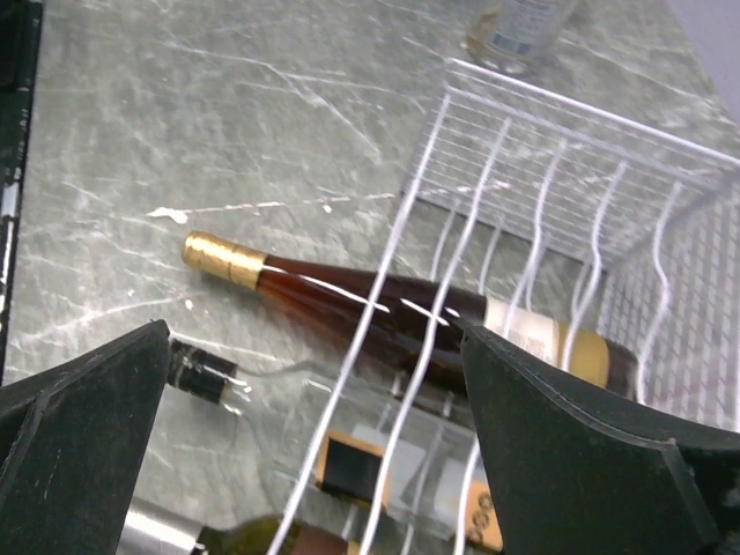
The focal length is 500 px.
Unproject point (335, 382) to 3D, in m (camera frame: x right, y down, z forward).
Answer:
(-0.021, 0.064, 0.305)

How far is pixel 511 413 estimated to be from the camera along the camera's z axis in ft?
0.36

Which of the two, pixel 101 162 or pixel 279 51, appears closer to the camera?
pixel 101 162

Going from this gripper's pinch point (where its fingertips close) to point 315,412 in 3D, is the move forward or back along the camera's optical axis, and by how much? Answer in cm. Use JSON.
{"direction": "forward", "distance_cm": 14.6}

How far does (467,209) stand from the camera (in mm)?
459

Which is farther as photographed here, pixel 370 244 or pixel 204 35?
pixel 204 35

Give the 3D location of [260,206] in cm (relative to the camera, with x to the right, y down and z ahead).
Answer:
(-9.5, -6.2, 42.9)

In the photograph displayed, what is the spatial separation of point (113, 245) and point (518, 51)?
0.42 metres

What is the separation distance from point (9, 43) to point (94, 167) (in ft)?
0.53

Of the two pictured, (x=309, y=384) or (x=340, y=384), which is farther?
(x=309, y=384)

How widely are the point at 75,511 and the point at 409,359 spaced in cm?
26.1

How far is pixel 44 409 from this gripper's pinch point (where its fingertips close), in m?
0.08

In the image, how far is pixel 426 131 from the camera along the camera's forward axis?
0.49 meters

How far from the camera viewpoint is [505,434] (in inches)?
4.44

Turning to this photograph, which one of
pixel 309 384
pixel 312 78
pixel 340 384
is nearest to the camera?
pixel 340 384

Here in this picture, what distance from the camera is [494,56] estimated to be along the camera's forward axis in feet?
1.71

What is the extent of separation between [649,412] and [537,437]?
19mm

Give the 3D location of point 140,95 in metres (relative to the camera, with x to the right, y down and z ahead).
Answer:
(-0.217, -0.172, 0.456)

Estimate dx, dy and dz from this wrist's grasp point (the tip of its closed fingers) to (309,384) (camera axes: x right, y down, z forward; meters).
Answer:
(-0.020, 0.047, 0.153)

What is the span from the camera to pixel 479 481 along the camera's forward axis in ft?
0.95

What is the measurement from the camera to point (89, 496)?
10.0cm

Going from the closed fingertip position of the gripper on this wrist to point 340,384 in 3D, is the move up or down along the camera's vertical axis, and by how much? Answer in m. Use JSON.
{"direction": "down", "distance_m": 0.041}

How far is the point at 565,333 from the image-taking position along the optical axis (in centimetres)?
33.5

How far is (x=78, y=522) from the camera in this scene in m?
0.10

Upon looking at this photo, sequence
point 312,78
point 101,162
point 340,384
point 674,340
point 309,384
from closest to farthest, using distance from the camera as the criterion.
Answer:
point 340,384, point 309,384, point 674,340, point 101,162, point 312,78

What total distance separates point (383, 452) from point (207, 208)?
25.3 cm

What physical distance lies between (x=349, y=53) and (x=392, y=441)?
0.40 metres
